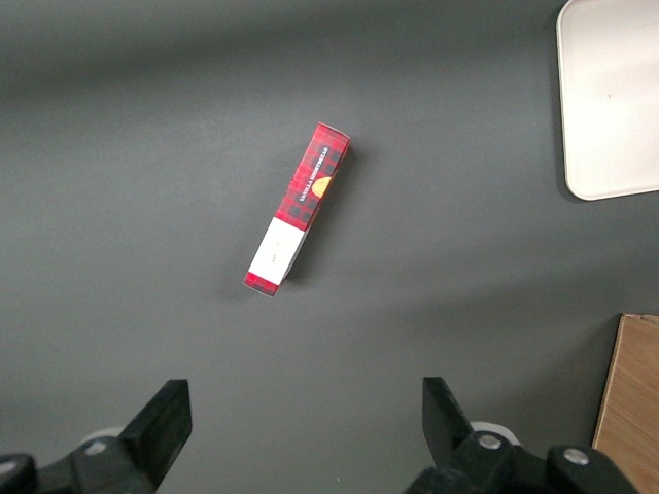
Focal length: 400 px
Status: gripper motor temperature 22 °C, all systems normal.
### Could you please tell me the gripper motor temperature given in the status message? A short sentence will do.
The gripper motor temperature is 22 °C.

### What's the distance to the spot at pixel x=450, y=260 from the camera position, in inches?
21.7

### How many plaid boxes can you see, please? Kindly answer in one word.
One

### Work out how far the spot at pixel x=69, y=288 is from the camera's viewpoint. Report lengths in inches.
22.5

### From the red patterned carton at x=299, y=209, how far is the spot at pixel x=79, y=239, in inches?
13.3

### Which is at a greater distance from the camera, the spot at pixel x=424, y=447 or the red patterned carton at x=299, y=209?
spot at pixel x=424, y=447

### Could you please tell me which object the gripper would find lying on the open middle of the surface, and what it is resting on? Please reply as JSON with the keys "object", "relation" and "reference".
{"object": "red plaid box", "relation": "on", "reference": "grey surface"}

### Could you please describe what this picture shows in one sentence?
A slim red plaid box with a white section lies on a plain grey surface, with a pale tray and a wooden object at the right edge and black gripper parts along the bottom.

